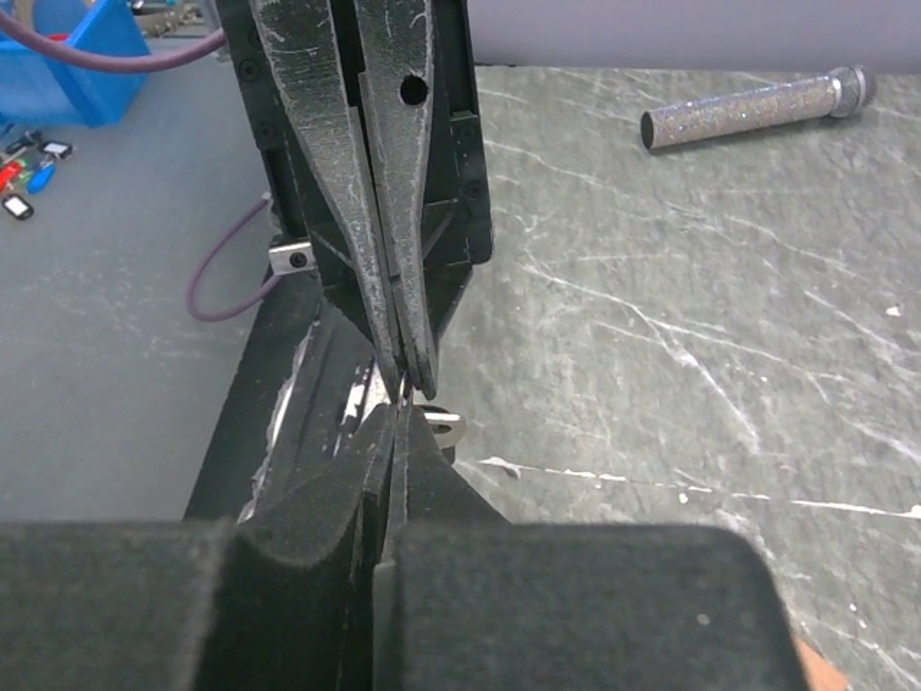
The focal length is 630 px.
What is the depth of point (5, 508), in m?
0.509
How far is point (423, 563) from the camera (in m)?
0.032
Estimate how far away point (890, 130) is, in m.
0.637
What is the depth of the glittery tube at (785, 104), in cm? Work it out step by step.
Actual size ≈ 23.1 cm
Edge pixels: (642, 135), (874, 85)
Apparent size = √((874 - 642)² + (135 - 85)²) = 237 px
Distance from the camera = focal length × actual size / apparent size = 630 × 23.1 / 237 = 61.4 cm
